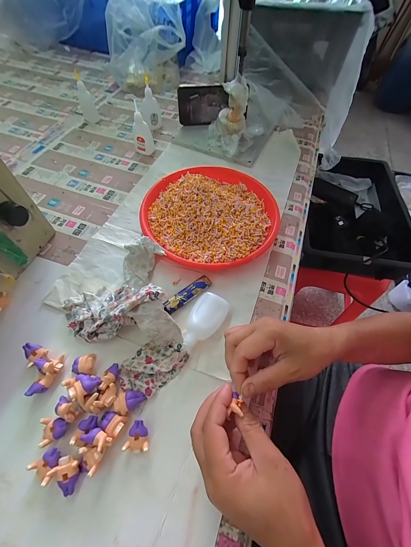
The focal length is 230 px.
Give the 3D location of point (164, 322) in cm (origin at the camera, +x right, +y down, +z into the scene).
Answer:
(-5.3, 6.3, 29.8)

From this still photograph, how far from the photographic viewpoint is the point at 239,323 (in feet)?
1.092

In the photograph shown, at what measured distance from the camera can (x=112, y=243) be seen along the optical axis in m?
0.393

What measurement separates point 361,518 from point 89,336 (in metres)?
0.370

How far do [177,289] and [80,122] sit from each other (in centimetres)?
53.6

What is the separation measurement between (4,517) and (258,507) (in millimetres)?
243

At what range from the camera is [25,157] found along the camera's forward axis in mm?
510

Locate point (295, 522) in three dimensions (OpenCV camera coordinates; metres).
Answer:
(0.068, 0.189, 0.177)

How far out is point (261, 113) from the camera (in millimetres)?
598

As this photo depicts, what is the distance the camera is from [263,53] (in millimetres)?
601

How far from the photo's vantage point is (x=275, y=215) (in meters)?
0.399

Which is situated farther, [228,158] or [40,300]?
[228,158]

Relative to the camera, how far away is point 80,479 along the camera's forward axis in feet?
0.785

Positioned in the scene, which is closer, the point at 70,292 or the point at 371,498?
the point at 371,498

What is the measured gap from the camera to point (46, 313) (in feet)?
1.077

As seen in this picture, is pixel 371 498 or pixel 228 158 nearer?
pixel 371 498

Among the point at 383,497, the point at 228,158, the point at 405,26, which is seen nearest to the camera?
the point at 383,497

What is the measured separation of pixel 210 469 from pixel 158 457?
8.2cm

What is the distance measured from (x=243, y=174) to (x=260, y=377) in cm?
36.8

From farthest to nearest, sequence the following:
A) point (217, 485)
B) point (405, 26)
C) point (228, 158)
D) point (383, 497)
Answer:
point (405, 26) > point (228, 158) > point (383, 497) > point (217, 485)

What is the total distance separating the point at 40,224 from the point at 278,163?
1.572 feet

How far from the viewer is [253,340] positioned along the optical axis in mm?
250

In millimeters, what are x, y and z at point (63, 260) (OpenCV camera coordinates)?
(-231, -21, 379)
